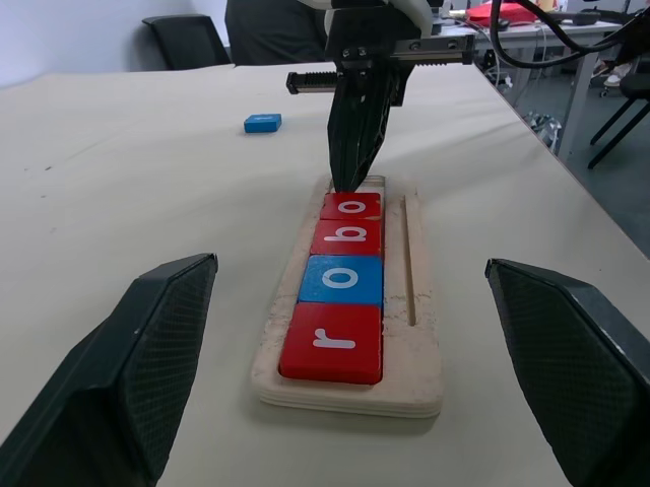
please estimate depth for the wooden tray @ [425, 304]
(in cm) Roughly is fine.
about 15 cm
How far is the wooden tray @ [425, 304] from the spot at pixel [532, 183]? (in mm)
about 158 mm
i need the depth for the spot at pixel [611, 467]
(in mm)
about 61 mm
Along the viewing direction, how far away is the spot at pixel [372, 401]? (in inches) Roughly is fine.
about 5 in
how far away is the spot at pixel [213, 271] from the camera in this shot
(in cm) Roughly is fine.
about 10 cm
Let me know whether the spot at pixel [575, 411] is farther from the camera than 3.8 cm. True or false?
true
